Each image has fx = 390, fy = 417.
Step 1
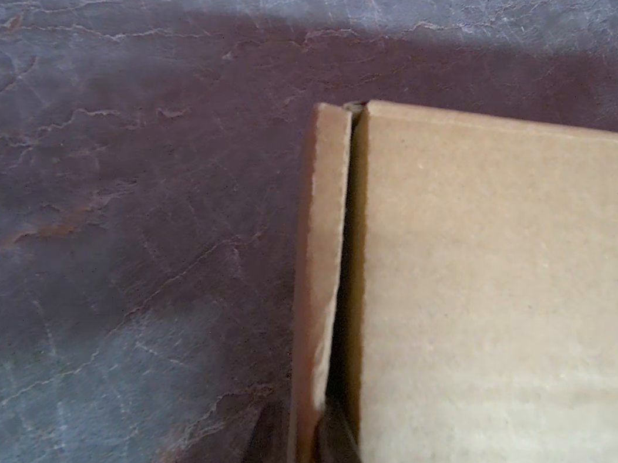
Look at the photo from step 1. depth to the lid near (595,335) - 11.3cm
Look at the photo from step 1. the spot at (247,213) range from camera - 19.6cm
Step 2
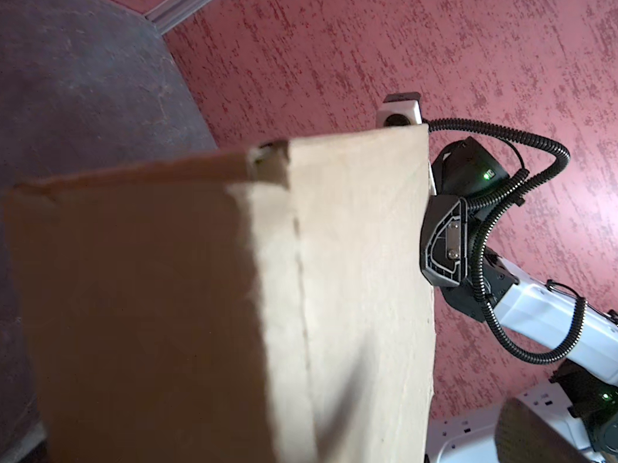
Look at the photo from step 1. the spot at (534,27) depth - 30.5cm
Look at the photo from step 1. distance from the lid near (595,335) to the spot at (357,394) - 7.0cm
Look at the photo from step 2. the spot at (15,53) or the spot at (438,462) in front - the spot at (15,53)
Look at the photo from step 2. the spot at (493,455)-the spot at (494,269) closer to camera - the spot at (494,269)
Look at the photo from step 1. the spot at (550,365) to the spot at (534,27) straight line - 29.2cm
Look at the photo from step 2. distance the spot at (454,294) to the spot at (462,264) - 7.7cm
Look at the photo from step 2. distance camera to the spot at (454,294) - 40.6cm
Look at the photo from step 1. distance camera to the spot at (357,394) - 9.7cm
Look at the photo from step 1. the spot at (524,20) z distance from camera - 30.2cm
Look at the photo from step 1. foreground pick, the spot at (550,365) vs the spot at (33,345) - the spot at (550,365)
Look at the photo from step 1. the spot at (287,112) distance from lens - 21.3cm
